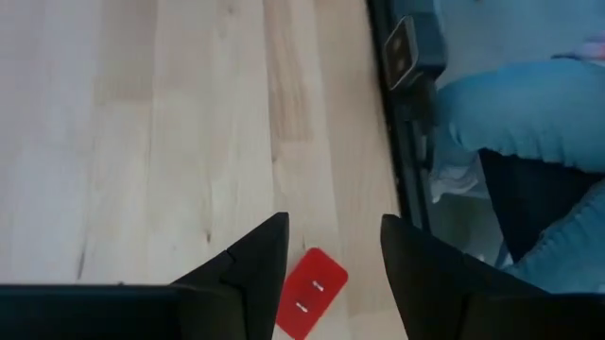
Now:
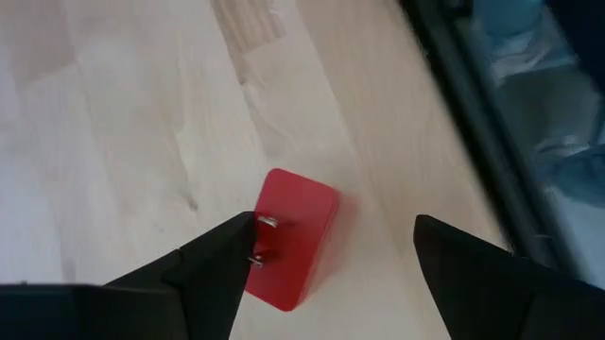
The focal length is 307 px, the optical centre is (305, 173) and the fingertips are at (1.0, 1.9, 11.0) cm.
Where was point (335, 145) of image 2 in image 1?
[325, 223]
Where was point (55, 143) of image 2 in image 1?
[110, 156]
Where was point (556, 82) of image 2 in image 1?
[477, 211]
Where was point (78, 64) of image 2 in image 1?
[152, 106]
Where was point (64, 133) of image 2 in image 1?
[121, 152]
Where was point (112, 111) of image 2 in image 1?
[167, 149]
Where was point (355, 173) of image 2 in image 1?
[334, 247]
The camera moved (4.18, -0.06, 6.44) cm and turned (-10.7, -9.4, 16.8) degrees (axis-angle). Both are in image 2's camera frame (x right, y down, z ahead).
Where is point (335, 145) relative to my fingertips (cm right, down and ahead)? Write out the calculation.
Same point in image 1: (325, 223)
Lens distortion: small
Without the rotation = (325, 223) rotated by (10.7, 9.4, -16.8) degrees = (381, 151)
Shift in x = 381 - 335 = 46 px
Pixels from centre = 381 - 305 = 76 px
Depth = (focal length * move right - pixels from centre * move ahead) / shift = (307 * 4.18 - 76 * 6.44) / 46 = (1283.26 - 489.44) / 46 = 793.82 / 46 = 17.3 cm
Right of the camera = (x - centre x) * depth / focal length = (335 - 305) * 17.3 / 307 = 1.7 cm
Down from the camera = (y - centre y) * depth / focal length = (145 - 173) * 17.3 / 307 = -1.6 cm
Offset = (right, down, depth) - fingertips = (1.7, -1.6, 17.3) - (1.0, 1.9, 11.0) = (0.7, -3.5, 6.3) cm
Between the fingers? no
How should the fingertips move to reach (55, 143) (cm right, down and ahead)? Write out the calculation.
Same point in image 1: (110, 156)
Lens distortion: small
Without the rotation = (110, 156) rotated by (10.7, 9.4, -16.8) degrees = (168, 149)
Shift in x = 168 - 55 = 113 px
Pixels from centre = 168 - 305 = -137 px
Depth = (focal length * move right - pixels from centre * move ahead) / shift = (307 * 4.18 - (-137) * 6.44) / 113 = (1283.26 - (-882.28)) / 113 = 2165.54 / 113 = 19.2 cm
Right of the camera ≈ -15.9 cm
Down from the camera ≈ -1.9 cm
Offset = (right, down, depth) - fingertips = (-15.9, -1.9, 19.2) - (1.0, 1.9, 11.0) = (-16.9, -3.8, 8.2) cm
Between the fingers? no
